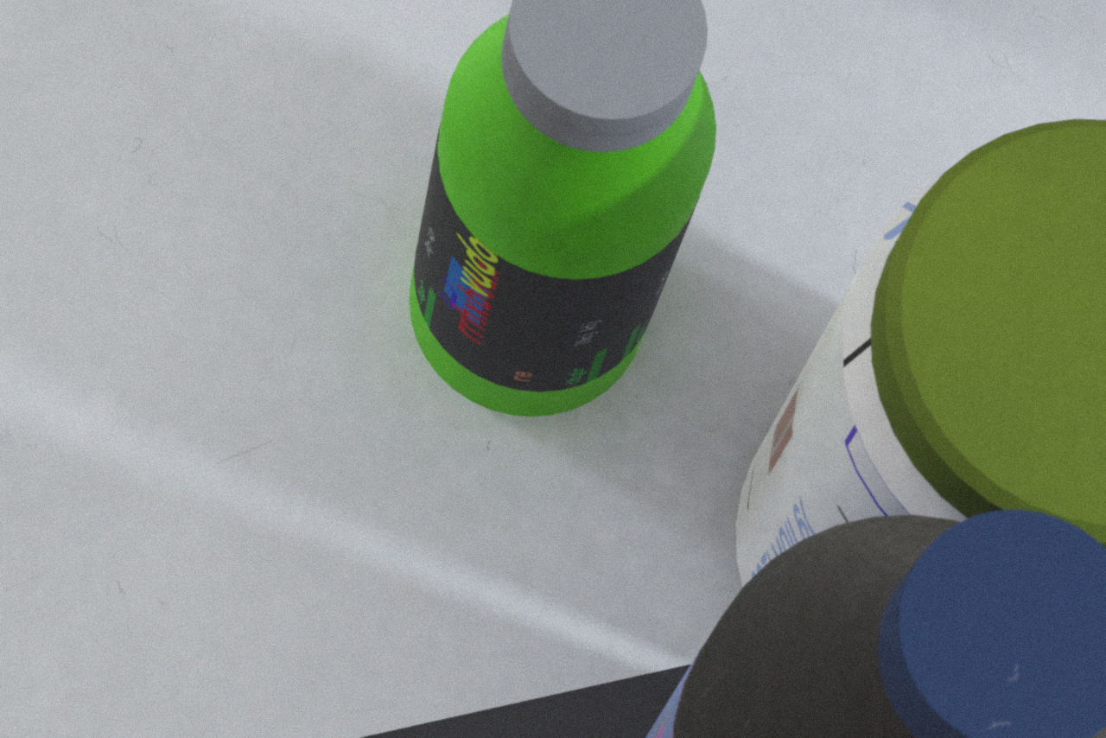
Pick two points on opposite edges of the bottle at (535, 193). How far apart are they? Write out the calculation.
Actual size ≈ 4.4 cm
Opposite edges: (430, 174), (689, 223)
Size in pixels = √((689 − 430)² + (223 − 174)²) = 264 px
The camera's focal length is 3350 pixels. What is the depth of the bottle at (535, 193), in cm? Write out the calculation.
Distance from the camera = focal length × actual size / size in pixels = 3350 × 4.4 / 264 = 55.8 cm
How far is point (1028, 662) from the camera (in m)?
0.400
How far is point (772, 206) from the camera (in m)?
0.629
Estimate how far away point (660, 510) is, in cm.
60.8
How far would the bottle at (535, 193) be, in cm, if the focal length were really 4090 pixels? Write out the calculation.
Distance from the camera = focal length × actual size / size in pixels = 4090 × 4.4 / 264 = 68.2 cm
